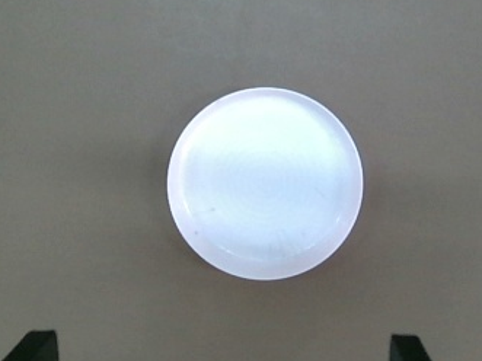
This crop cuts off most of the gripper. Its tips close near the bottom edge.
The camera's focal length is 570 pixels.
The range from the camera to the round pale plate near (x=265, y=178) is 0.549 m.
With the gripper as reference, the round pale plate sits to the right.
